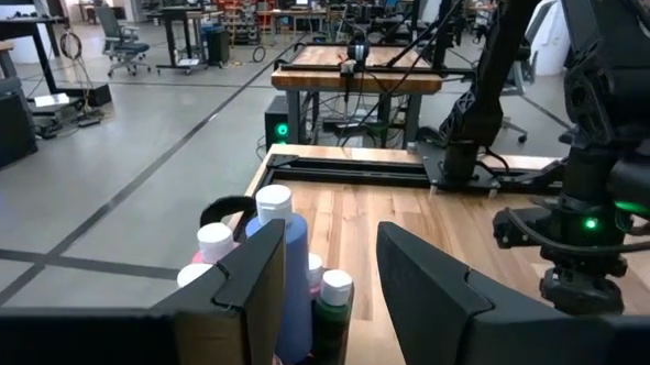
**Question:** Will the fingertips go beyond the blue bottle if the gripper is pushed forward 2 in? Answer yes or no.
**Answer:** No

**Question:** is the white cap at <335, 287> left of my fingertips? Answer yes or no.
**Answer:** No

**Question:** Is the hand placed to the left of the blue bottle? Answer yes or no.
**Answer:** No

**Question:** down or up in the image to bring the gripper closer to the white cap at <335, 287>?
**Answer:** Down

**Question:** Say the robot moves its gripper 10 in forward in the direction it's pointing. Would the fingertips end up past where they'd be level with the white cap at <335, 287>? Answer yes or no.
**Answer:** Yes

